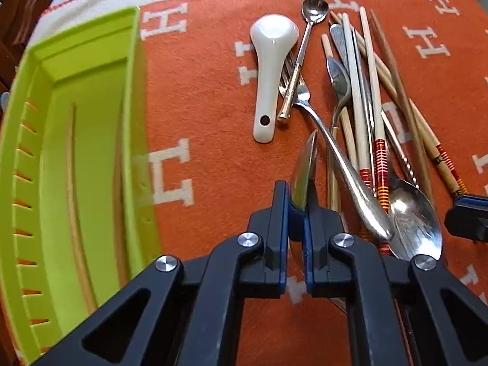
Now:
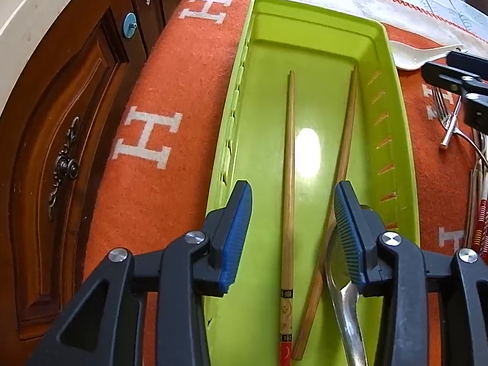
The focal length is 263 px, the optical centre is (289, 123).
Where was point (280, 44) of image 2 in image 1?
[71, 77]
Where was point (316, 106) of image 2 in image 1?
[94, 130]
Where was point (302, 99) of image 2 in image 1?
[83, 128]
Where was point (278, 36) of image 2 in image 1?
[65, 71]
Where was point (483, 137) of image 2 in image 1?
[345, 75]
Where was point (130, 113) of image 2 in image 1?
out of view
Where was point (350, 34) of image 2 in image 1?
[115, 35]
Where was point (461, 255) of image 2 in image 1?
on the gripper
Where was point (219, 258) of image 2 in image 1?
on the gripper
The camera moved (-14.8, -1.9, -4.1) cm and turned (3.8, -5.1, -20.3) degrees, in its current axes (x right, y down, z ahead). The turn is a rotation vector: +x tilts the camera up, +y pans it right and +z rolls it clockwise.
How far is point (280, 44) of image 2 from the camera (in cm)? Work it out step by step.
Same point in image 1: (71, 77)
Lens distortion: too large to triangulate
Depth by eye ≈ 23.5 cm
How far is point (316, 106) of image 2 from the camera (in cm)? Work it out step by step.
Same point in image 1: (94, 130)
Lens distortion: too large to triangulate
Depth by eye ≈ 21.1 cm
